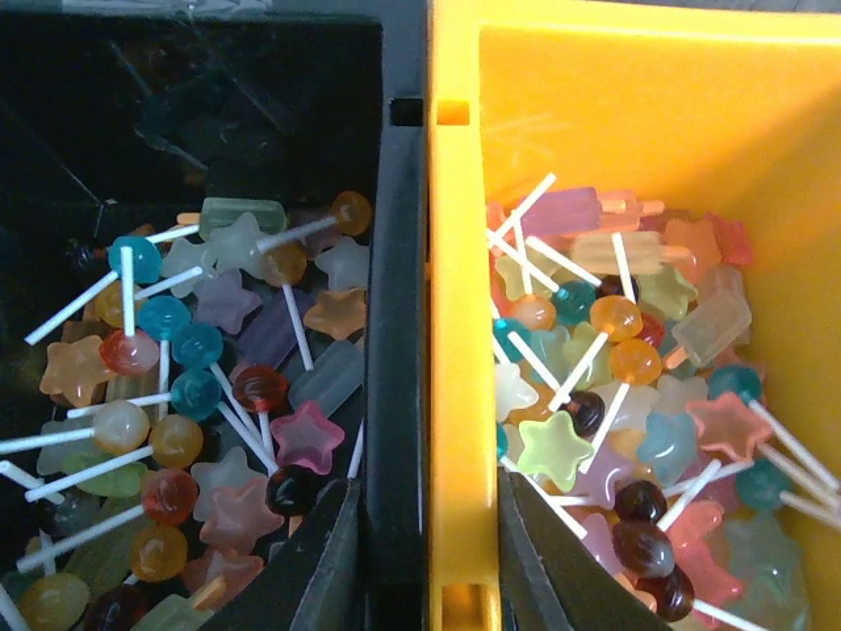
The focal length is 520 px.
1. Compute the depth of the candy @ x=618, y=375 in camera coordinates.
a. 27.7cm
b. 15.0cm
b. 15.0cm
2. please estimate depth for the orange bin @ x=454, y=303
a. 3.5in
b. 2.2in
a. 3.5in
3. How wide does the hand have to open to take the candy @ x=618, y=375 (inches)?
0.6in.
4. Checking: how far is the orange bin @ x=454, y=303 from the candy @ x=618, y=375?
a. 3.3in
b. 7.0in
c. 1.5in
a. 3.3in
